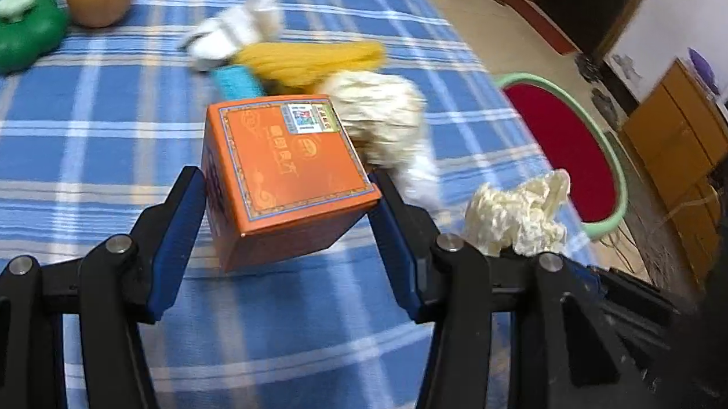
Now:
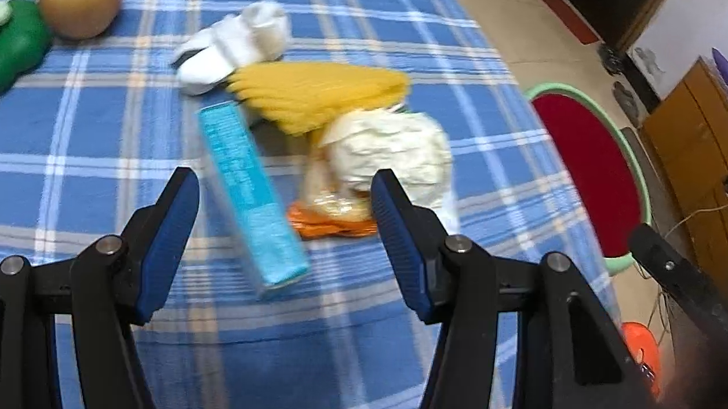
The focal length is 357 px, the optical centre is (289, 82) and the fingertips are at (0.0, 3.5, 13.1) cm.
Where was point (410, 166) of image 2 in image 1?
[390, 110]
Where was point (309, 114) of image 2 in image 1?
[305, 71]
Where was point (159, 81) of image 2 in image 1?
[170, 61]
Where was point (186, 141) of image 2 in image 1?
[198, 108]
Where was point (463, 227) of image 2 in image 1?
[443, 183]
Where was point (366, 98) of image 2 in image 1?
[352, 61]
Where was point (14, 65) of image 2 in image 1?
[38, 45]
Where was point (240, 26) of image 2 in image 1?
[242, 12]
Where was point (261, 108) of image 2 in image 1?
[265, 71]
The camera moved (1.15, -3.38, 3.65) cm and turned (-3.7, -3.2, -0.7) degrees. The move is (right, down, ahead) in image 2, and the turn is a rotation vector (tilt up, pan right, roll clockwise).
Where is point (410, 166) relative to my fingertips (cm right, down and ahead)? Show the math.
Match in image 1: (390, 110)
Lens distortion: small
Corrected for the turn = (390, 110) rotated by (3.7, 3.2, 0.7) degrees = (411, 89)
Parallax in y = 89 - 166 = -77 px
Pixels from centre = 89 - 82 = 7 px
Depth = (focal length · move down - pixels from centre · move ahead) / parallax = (357 · (-3.38) - 7 · 3.65) / (-77) = (-1206.66 - 25.55) / (-77) = -1232.21 / (-77) = 16.0 cm
Right of the camera ≈ 5.8 cm
Down from the camera ≈ 4.0 cm
From the fingertips = (right, down, depth) - fingertips = (5.8, 4.0, 16.0) - (0.0, 3.5, 13.1) = (5.8, 0.5, 2.9) cm
If I closed now, would that point be between the fingertips? no
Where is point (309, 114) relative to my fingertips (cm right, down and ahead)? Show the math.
Match in image 1: (305, 71)
Lens distortion: small
Corrected for the turn = (305, 71) rotated by (3.7, 3.2, 0.7) degrees = (325, 48)
Parallax in y = 48 - 114 = -66 px
Pixels from centre = 48 - 82 = -34 px
Depth = (focal length · move down - pixels from centre · move ahead) / parallax = (357 · (-3.38) - (-34) · 3.65) / (-66) = (-1206.66 - (-124.1)) / (-66) = -1082.56 / (-66) = 16.4 cm
Right of the camera = (x - centre x) · depth / focal length = (309 - 289) · 16.4 / 357 = 0.9 cm
Down from the camera = (y - centre y) · depth / focal length = (114 - 82) · 16.4 / 357 = 1.5 cm
From the fingertips = (right, down, depth) - fingertips = (0.9, 1.5, 16.4) - (0.0, 3.5, 13.1) = (0.9, -2.0, 3.3) cm
If I closed now, would that point be between the fingertips? no
